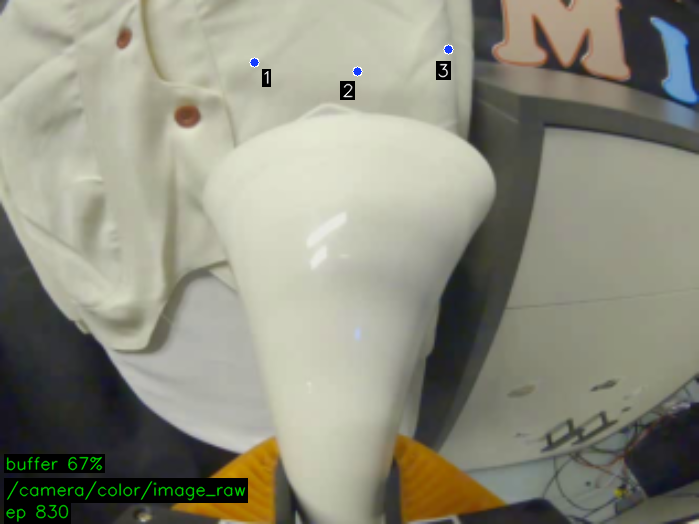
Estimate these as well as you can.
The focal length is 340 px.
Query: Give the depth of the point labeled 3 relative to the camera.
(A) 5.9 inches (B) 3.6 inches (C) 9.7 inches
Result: A
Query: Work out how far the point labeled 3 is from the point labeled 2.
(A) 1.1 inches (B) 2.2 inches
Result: B
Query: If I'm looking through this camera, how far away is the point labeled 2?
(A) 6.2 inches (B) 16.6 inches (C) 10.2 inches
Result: A
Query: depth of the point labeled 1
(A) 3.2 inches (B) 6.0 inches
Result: B
